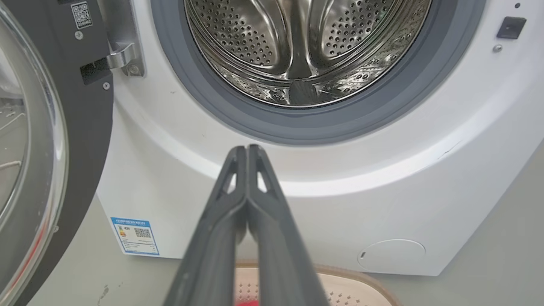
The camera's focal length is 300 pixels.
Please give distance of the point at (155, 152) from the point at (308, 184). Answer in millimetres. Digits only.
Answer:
229
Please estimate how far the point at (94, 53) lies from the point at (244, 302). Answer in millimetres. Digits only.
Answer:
410
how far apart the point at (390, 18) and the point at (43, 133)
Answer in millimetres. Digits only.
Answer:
705
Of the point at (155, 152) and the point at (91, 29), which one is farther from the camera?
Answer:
point at (155, 152)
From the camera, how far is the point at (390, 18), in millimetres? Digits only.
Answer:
673
